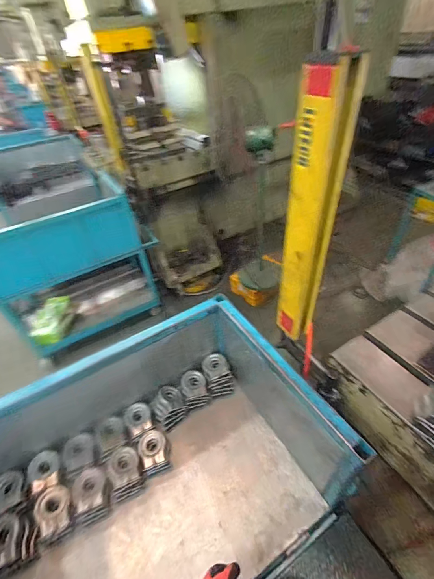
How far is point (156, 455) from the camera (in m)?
0.96
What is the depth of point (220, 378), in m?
1.12
